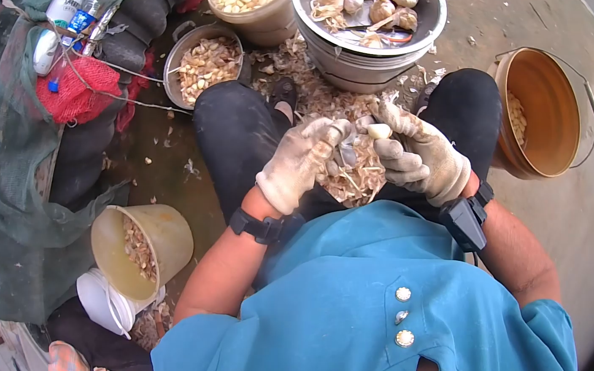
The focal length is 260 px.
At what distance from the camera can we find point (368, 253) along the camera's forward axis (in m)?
0.293

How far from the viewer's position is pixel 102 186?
0.910 metres

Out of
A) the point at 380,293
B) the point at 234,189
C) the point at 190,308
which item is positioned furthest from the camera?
the point at 234,189

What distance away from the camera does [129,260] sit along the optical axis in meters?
0.783

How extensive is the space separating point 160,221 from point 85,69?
539 mm

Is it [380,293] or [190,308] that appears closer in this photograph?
[380,293]

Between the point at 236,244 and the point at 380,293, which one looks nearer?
the point at 380,293

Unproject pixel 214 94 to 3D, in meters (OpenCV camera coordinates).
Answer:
(-0.124, -0.136, 0.360)

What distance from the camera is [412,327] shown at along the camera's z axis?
6.76 inches

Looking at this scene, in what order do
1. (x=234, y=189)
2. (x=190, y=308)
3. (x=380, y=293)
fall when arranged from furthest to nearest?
(x=234, y=189) → (x=190, y=308) → (x=380, y=293)

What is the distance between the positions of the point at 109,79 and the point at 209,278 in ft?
1.312

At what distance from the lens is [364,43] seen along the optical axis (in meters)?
0.467

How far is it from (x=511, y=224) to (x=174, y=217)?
2.979 feet

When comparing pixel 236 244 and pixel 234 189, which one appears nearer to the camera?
pixel 236 244

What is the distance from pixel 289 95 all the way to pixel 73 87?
0.584 meters

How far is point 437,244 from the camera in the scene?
1.043 ft

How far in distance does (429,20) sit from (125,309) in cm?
119.2

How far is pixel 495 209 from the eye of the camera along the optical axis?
0.244 meters

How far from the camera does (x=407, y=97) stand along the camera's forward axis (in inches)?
29.35

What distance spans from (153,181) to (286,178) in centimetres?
81.6

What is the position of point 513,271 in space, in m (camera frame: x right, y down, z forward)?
(0.270, 0.111, 0.224)

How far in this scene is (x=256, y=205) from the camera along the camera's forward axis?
1.001ft

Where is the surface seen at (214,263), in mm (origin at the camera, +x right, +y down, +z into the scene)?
(-101, 98, 300)
